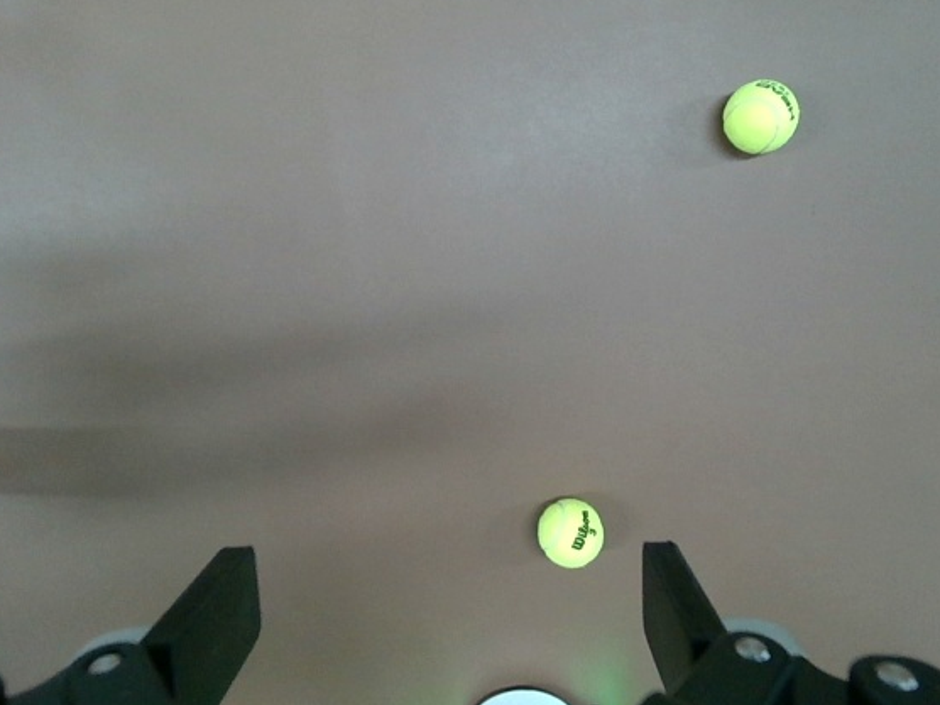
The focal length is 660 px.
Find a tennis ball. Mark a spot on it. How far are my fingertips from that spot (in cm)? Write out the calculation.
Where the fingertips would meet: at (450, 553), depth ~ 16.4 cm
Tennis ball: at (763, 114), depth ~ 59.3 cm
Forward = object depth - fingertip depth = 59.3 - 16.4 = 42.9 cm
Right of the fingertips ~ 25.6 cm
Down from the fingertips ~ -24.3 cm
Straight-line distance = sqrt(forward**2 + right**2 + down**2) = sqrt(42.9**2 + 25.6**2 + (-24.3)**2) = 55.6 cm
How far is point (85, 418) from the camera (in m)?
0.696
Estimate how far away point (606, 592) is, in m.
0.736
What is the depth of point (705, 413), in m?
0.700
